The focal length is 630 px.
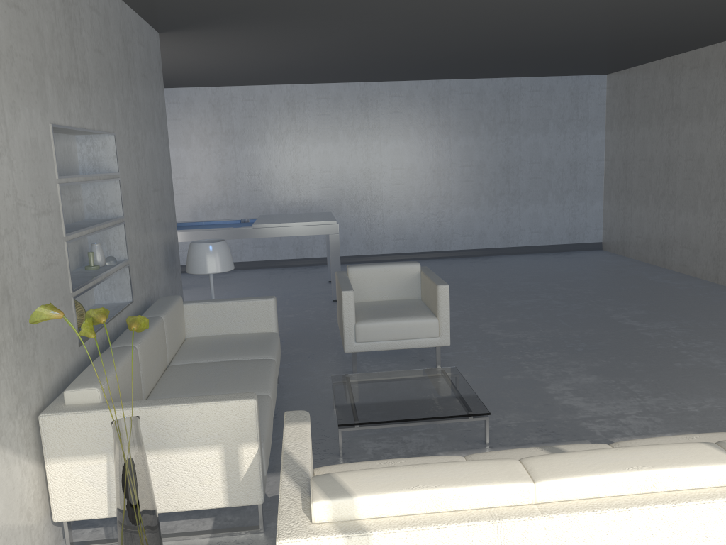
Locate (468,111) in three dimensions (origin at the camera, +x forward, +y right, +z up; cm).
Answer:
(880, 148, 225)

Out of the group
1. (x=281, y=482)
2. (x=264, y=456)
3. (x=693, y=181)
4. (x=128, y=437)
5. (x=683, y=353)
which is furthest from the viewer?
(x=693, y=181)

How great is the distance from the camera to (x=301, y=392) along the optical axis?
4.07 metres

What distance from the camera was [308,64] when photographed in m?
6.85

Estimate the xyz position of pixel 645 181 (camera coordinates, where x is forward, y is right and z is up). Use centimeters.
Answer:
(805, 362, 117)

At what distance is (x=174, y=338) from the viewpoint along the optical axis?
12.3ft

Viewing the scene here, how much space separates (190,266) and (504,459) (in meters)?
3.27

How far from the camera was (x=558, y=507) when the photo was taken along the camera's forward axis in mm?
1581

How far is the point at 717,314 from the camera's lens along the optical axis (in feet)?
18.2

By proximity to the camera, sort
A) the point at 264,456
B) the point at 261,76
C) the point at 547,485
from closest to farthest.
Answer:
the point at 547,485, the point at 264,456, the point at 261,76

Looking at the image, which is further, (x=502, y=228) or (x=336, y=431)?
(x=502, y=228)

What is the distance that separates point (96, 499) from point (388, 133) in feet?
23.2

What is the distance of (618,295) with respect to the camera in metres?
6.39

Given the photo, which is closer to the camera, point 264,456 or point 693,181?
point 264,456

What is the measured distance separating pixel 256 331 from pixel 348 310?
2.08 feet

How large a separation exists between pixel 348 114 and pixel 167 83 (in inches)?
93.9

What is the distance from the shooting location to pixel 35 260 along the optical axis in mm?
2443

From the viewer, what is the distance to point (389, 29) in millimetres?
5127

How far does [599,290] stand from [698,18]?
8.93ft

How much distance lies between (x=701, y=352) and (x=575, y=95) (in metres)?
5.37

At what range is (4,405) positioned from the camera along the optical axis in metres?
2.14

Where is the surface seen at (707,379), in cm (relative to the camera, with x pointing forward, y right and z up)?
(401, 220, -68)

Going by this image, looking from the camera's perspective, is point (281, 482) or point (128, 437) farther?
point (128, 437)
